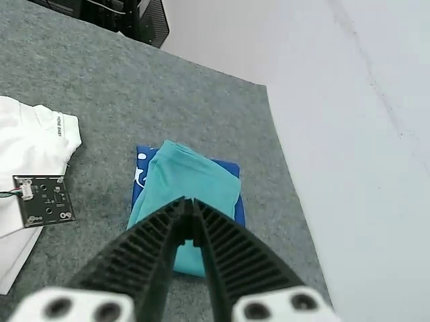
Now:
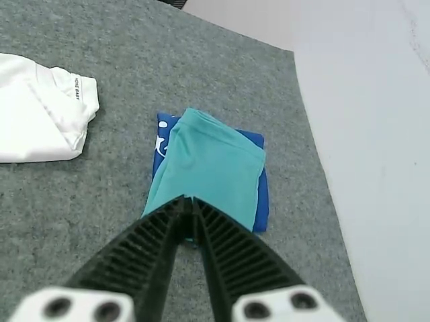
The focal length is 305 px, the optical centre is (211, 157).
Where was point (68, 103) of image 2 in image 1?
[51, 139]
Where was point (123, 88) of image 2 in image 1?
[104, 122]
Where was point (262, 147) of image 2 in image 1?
[238, 175]
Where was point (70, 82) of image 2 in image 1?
[53, 120]
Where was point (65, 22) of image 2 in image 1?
[48, 62]
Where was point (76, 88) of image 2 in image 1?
[59, 127]
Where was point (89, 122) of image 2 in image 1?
[71, 156]
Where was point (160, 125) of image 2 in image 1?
[140, 157]
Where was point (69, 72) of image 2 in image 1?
[51, 110]
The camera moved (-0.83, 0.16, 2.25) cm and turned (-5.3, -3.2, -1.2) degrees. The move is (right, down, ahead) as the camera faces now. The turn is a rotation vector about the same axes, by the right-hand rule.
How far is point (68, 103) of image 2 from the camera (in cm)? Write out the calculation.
Match in image 1: (51, 139)
Lens distortion: small
Corrected for the turn = (51, 139) rotated by (5.3, 3.2, 1.2) degrees = (71, 108)
Shift in y = 108 − 103 = 5 px, too small to triangulate
Estimated depth ≈ 35.5 cm
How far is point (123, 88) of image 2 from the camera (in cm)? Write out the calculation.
Match in image 1: (104, 122)
Lens distortion: small
Corrected for the turn = (104, 122) rotated by (5.3, 3.2, 1.2) degrees = (122, 92)
Shift in y = 92 − 88 = 4 px, too small to triangulate
Estimated depth ≈ 42.7 cm
